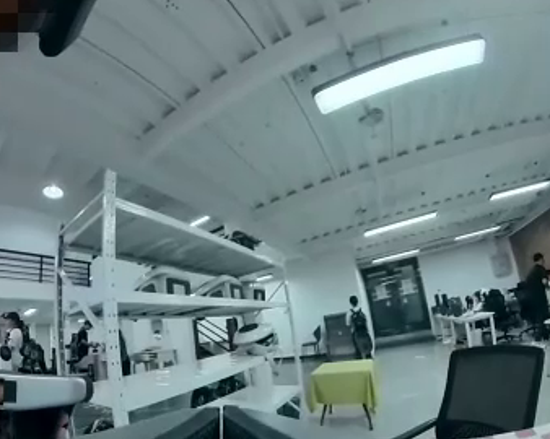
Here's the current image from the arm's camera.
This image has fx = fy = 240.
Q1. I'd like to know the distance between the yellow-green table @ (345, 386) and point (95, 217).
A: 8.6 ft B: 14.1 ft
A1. A

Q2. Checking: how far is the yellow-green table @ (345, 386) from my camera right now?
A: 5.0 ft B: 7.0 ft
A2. B

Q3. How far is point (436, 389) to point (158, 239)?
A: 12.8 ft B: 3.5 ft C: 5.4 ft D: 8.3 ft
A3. A

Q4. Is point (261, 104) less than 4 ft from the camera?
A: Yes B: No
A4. B

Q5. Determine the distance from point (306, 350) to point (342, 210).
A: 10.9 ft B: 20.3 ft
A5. A

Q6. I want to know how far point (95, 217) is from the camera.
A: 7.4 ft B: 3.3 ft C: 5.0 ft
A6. B

